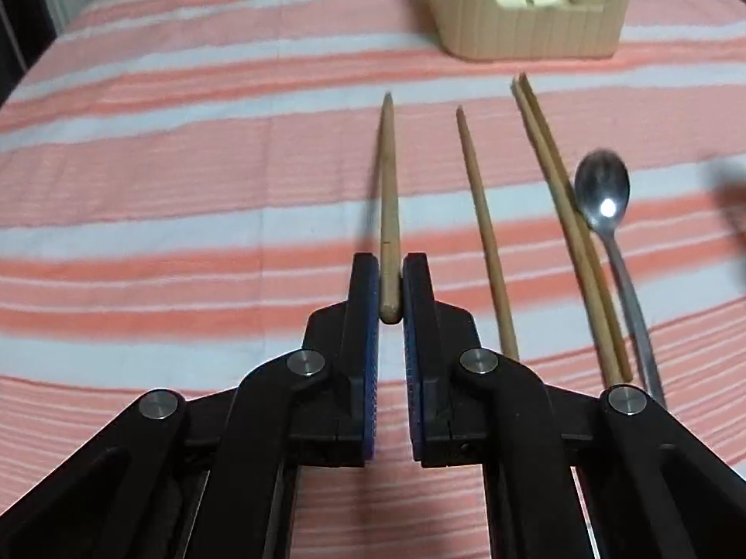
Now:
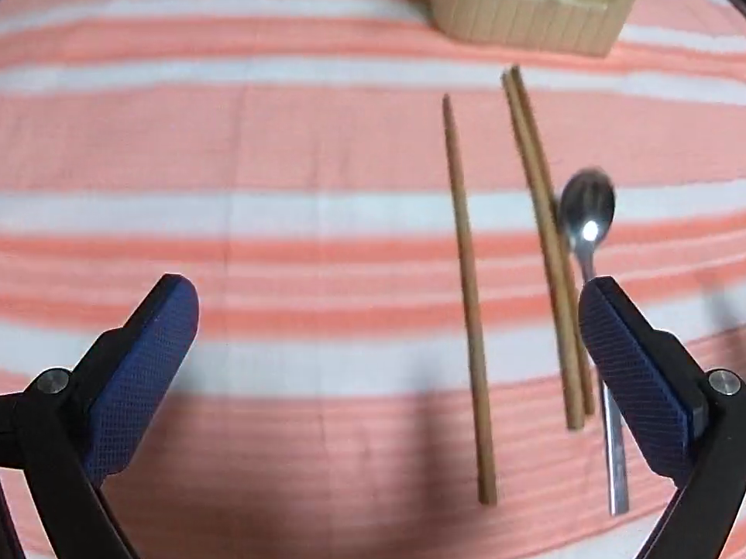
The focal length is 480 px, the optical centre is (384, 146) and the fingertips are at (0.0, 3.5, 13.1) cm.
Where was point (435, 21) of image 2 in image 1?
[445, 46]
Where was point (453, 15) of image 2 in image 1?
[458, 36]
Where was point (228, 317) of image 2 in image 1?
[263, 317]
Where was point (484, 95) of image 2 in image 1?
[496, 103]
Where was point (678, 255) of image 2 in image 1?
[700, 225]
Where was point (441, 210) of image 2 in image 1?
[462, 206]
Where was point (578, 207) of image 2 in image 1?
[591, 187]
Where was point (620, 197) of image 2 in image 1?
[636, 176]
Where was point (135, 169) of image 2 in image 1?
[171, 196]
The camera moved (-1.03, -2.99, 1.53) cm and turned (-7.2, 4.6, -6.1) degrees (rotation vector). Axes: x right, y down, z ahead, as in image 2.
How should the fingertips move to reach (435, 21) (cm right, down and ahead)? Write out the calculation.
In image 1: (445, 46)
Lens distortion: small
Corrected for the turn = (445, 46) rotated by (7.2, -4.6, 6.1) degrees = (421, -13)
Shift in y = -13 - 21 = -34 px
Pixels from centre = -13 - 146 = -159 px
Depth = (focal length × move down - pixels from centre × move ahead) / shift = (480 × (-2.99) - (-159) × 1.53) / (-34) = (-1435.2 - (-243.27)) / (-34) = -1191.93 / (-34) = 35.1 cm
Right of the camera ≈ 3.9 cm
Down from the camera ≈ -9.4 cm
From the fingertips = (right, down, depth) - fingertips = (3.9, -9.4, 35.1) - (0.0, 3.5, 13.1) = (3.9, -12.9, 22.0) cm
Would the fingertips close on that exact spot? no
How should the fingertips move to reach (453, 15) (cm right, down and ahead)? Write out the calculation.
In image 1: (458, 36)
Lens distortion: small
Corrected for the turn = (458, 36) rotated by (7.2, -4.6, 6.1) degrees = (436, -21)
Shift in y = -21 - 15 = -36 px
Pixels from centre = -21 - 146 = -167 px
Depth = (focal length × move down - pixels from centre × move ahead) / shift = (480 × (-2.99) - (-167) × 1.53) / (-36) = (-1435.2 - (-255.51)) / (-36) = -1179.69 / (-36) = 32.8 cm
Right of the camera ≈ 4.9 cm
Down from the camera ≈ -9.3 cm
From the fingertips = (right, down, depth) - fingertips = (4.9, -9.3, 32.8) - (0.0, 3.5, 13.1) = (4.9, -12.8, 19.7) cm
Would the fingertips close on that exact spot? no
